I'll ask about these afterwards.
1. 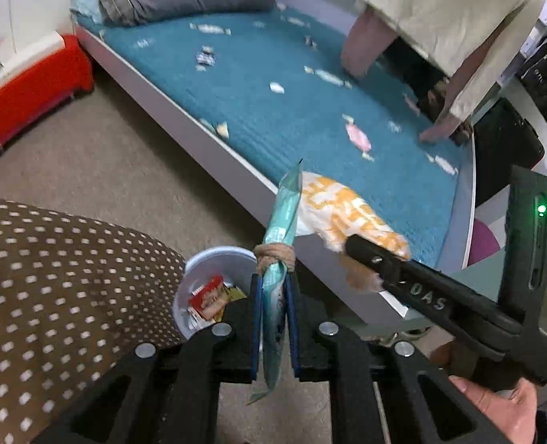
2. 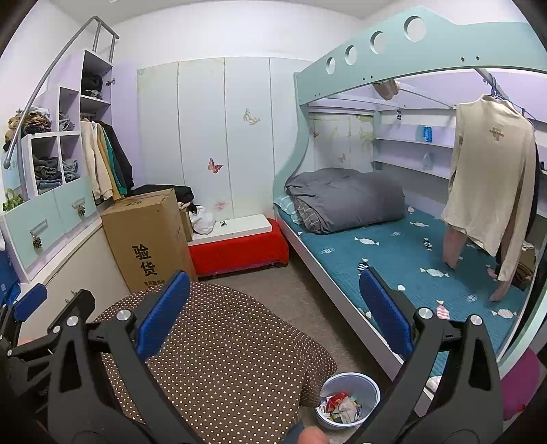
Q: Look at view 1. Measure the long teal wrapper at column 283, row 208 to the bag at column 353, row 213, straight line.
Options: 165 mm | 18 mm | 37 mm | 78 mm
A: 78 mm
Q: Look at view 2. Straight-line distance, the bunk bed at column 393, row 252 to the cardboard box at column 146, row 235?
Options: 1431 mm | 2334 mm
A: 1431 mm
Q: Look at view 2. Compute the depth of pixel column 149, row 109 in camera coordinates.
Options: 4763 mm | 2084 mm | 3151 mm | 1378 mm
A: 1378 mm
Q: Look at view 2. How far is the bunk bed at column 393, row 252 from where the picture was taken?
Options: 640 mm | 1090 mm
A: 1090 mm
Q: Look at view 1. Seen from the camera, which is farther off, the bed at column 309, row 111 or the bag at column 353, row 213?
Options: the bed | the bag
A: the bed
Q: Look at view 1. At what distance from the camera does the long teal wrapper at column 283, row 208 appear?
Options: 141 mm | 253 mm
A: 141 mm
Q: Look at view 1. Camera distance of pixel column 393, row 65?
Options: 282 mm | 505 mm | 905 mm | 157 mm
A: 905 mm
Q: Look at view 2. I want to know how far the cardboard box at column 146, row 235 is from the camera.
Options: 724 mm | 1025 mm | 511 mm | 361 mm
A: 1025 mm
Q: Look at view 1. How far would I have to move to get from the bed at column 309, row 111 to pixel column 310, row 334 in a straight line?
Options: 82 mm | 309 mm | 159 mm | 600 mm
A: 600 mm
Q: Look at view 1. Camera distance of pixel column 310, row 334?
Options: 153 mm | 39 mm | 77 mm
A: 77 mm
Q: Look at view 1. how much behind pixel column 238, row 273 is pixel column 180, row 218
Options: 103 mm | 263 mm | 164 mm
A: 164 mm
